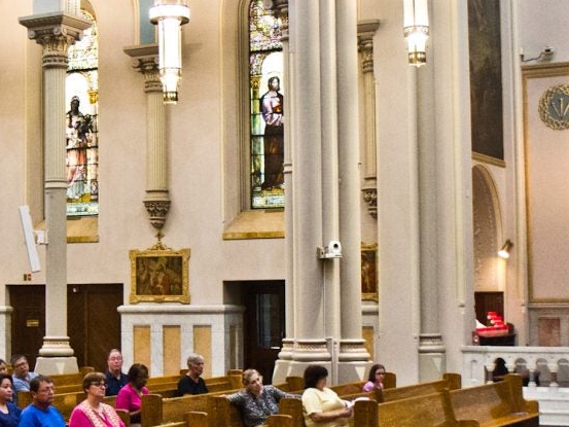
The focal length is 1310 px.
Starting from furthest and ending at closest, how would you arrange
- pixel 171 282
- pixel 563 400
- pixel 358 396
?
pixel 171 282
pixel 563 400
pixel 358 396

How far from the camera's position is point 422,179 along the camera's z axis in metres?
17.6

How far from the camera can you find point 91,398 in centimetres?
1006

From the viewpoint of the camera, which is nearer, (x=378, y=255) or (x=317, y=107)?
(x=317, y=107)

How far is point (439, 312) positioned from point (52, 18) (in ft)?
21.4

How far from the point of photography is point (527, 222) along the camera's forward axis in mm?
21445

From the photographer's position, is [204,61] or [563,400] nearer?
[563,400]

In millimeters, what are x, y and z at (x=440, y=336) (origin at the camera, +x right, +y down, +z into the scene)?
(2034, 1617, 17510)

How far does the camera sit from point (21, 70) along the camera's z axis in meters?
22.9

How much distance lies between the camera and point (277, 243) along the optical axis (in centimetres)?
2022

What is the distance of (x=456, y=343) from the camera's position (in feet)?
57.8

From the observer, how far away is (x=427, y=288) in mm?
17469

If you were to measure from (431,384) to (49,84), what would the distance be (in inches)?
278

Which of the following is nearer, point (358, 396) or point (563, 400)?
point (358, 396)

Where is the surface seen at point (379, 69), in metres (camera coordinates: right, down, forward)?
(1.29, -1.98, 18.20)

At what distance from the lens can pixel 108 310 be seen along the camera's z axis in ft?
71.4

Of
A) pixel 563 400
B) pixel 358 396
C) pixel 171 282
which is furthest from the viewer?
pixel 171 282

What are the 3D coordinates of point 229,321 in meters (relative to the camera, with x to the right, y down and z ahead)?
(-0.85, 1.67, 20.39)

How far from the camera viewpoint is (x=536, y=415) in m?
15.0

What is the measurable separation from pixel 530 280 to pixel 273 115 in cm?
489

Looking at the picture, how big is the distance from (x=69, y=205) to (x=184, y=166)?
8.21 feet

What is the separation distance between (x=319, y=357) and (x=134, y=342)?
22.0 feet

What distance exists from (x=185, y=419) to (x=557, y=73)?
41.5 feet
